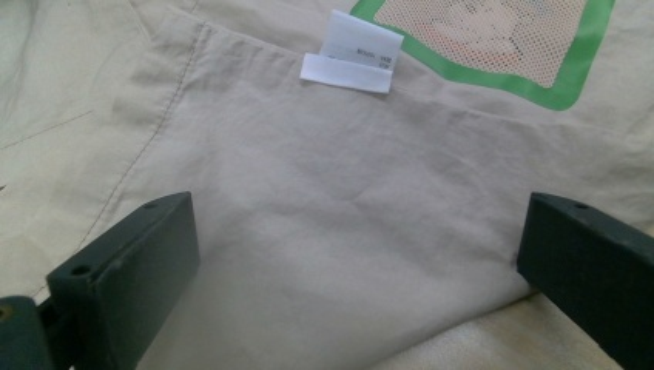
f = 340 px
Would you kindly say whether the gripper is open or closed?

The gripper is open.

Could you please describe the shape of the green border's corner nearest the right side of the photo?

The corner of the green border is rounded.

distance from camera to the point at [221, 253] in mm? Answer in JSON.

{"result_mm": 95}

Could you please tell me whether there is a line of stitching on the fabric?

Yes, there is.

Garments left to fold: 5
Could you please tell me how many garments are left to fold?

There are 5 garments left to fold.

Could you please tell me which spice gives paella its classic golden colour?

Saffron.

